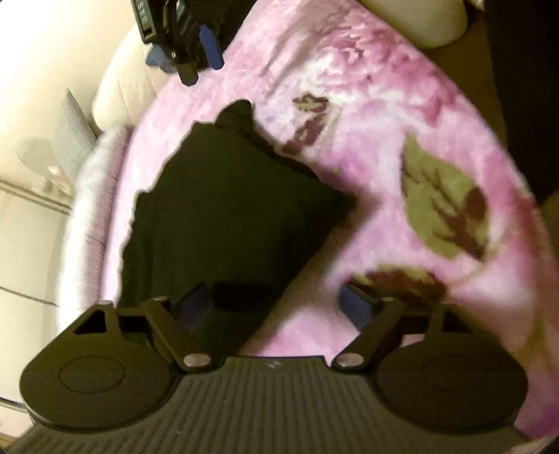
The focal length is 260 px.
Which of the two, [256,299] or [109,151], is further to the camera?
[109,151]

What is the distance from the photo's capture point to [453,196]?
11.4 cm

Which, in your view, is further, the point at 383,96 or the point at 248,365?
the point at 383,96

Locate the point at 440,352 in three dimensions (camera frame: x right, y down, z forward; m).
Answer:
(0.047, 0.037, 0.057)

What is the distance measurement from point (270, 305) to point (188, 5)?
0.261 meters

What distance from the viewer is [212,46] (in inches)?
8.78

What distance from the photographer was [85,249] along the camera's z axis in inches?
28.58

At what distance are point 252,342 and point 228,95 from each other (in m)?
0.343

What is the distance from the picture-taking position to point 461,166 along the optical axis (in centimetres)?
11.4

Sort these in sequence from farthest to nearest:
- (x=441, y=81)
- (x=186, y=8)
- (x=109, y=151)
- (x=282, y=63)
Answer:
(x=109, y=151), (x=282, y=63), (x=186, y=8), (x=441, y=81)

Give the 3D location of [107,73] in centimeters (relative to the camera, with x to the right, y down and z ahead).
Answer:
(-75.8, -67.0, 86.3)

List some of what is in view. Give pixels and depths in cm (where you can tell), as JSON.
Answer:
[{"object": "pink flowered blanket", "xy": [349, 70], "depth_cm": 19.9}, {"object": "black garment", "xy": [227, 217]}]

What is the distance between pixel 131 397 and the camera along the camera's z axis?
0.142 ft

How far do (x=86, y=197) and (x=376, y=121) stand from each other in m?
1.043

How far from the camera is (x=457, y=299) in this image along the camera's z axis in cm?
9.8

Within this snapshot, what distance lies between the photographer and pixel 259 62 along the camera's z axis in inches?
12.99

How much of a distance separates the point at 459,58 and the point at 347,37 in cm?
69.8

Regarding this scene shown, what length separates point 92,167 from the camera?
0.898 meters
